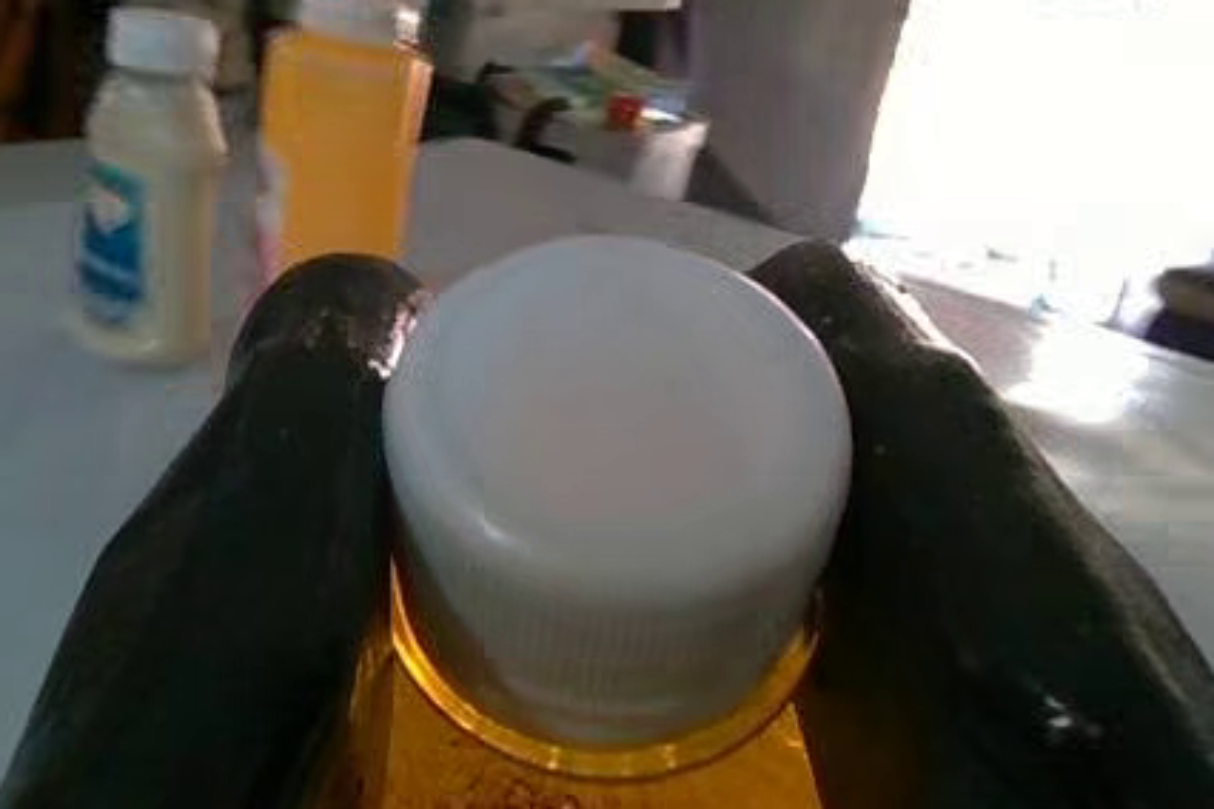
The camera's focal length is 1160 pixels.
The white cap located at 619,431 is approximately 0.026m in width.
